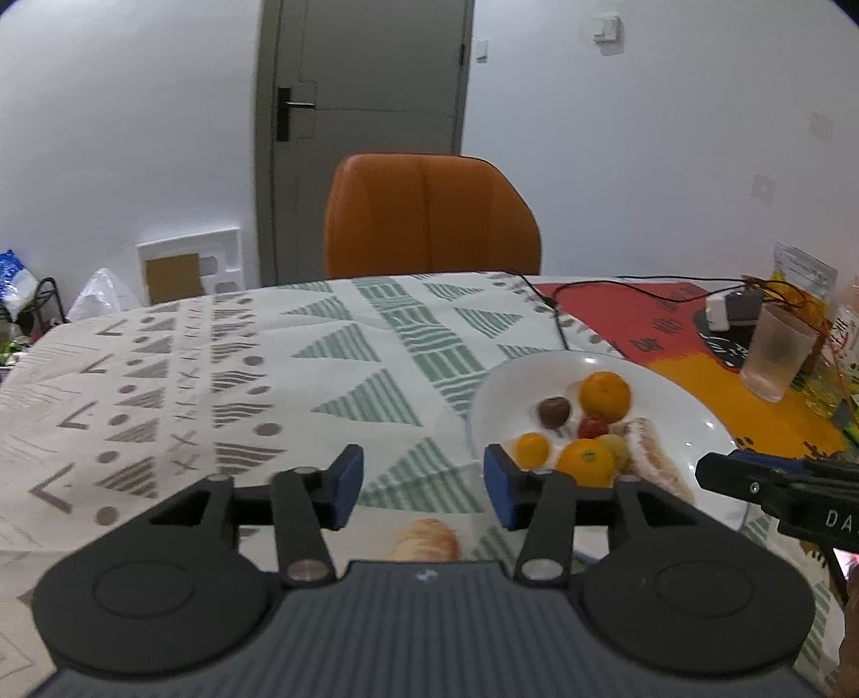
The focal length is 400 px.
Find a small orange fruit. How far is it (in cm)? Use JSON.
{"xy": [532, 449], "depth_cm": 24.1}
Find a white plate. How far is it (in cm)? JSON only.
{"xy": [502, 413], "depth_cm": 27.0}
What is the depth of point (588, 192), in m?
1.016
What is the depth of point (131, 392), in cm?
27.8
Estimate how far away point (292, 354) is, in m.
0.348
